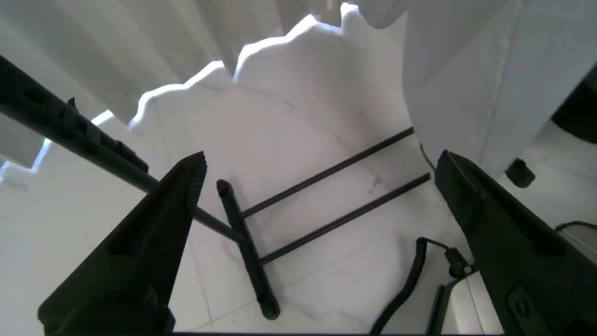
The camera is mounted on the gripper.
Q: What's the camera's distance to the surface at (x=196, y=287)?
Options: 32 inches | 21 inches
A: 32 inches
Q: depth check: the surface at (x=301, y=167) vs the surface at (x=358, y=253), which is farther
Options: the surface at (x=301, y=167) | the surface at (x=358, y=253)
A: the surface at (x=301, y=167)
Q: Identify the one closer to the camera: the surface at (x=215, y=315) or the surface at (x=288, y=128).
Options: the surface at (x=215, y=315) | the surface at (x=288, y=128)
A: the surface at (x=215, y=315)
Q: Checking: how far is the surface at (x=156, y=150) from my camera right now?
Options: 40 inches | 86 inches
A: 40 inches
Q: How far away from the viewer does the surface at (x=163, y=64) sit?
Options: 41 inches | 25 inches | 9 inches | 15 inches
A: 41 inches
